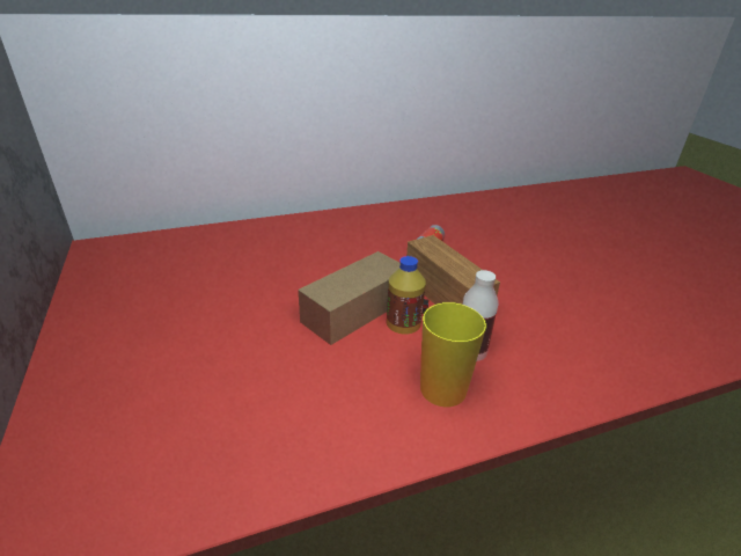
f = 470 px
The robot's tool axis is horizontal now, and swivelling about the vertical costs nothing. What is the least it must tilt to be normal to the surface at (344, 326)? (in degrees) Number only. 0
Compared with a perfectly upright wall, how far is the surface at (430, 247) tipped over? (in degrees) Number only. 90
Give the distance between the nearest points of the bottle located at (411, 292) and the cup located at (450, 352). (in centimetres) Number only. 9.7
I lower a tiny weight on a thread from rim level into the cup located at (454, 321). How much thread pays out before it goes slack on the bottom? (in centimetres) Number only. 13.3
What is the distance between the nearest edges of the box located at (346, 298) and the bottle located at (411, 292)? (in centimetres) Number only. 1.1
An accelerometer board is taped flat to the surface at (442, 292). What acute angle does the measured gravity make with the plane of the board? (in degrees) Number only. 0
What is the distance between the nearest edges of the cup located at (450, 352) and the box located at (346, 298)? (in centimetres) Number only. 15.6
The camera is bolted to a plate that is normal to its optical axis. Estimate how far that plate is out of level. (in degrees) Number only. 57
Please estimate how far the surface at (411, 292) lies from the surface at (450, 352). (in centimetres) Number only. 18.0
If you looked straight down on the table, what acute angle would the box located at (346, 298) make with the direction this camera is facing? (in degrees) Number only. 44
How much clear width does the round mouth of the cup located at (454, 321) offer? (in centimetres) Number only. 8.5
